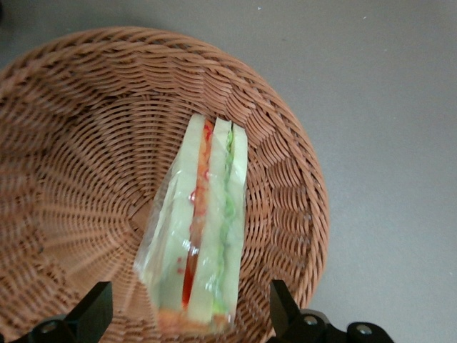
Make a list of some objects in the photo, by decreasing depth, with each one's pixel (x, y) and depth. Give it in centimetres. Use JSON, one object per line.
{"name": "brown wicker basket", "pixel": [93, 122], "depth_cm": 23.6}
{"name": "wrapped sandwich", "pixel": [188, 260], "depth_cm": 14.8}

